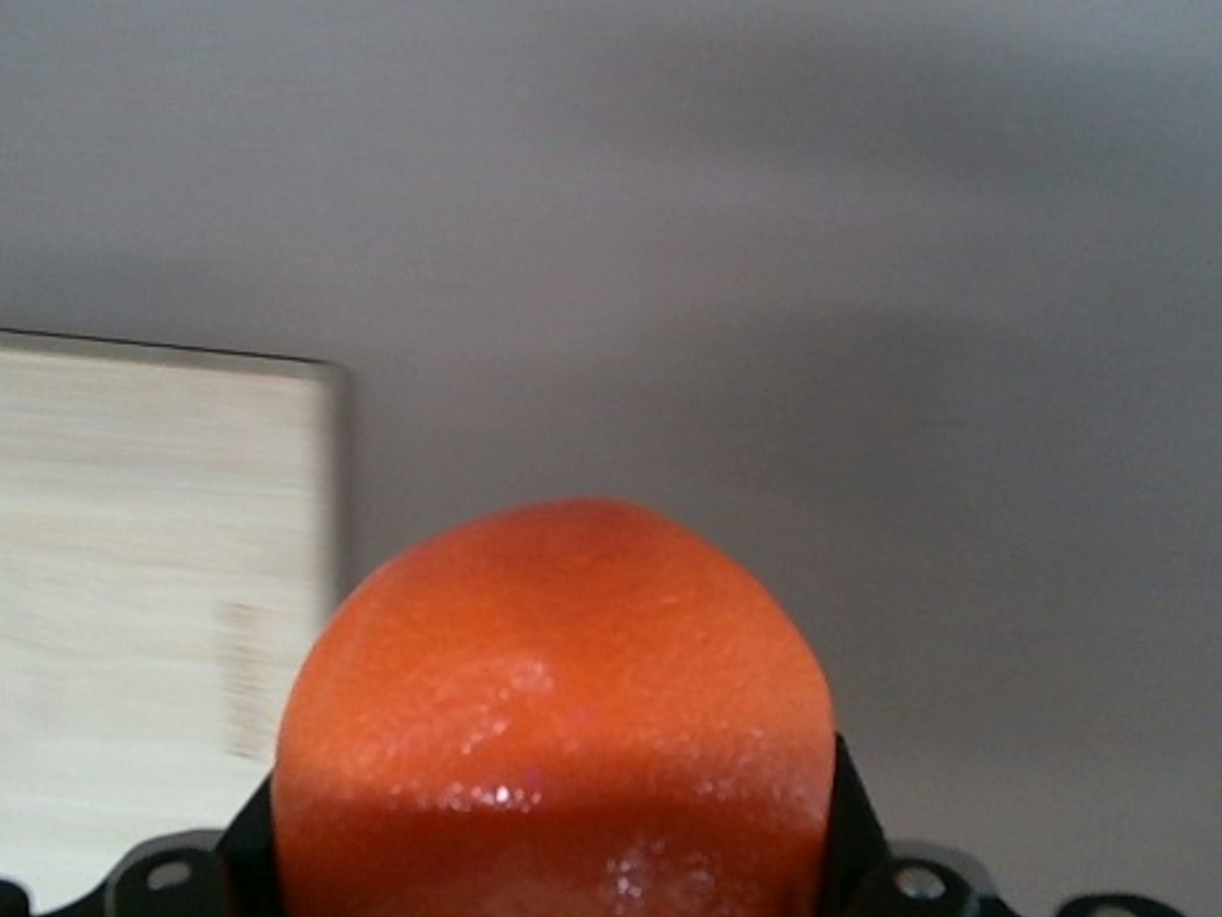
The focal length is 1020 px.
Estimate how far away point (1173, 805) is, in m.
0.419
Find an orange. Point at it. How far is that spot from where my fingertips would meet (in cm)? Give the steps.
Where the fingertips would meet: pixel (572, 806), depth ≈ 16.4 cm
Orange: pixel (555, 765), depth ≈ 12.1 cm
Ahead = object depth - fingertip depth = 12.1 - 16.4 = -4.3 cm
Right of the fingertips ≈ 0.1 cm
Down from the fingertips ≈ -2.1 cm
Straight-line distance = √(ahead² + right² + down²) = √((-4.3)² + 0.1² + (-2.1)²) = 4.8 cm
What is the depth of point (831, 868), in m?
0.124
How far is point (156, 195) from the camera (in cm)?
29.8
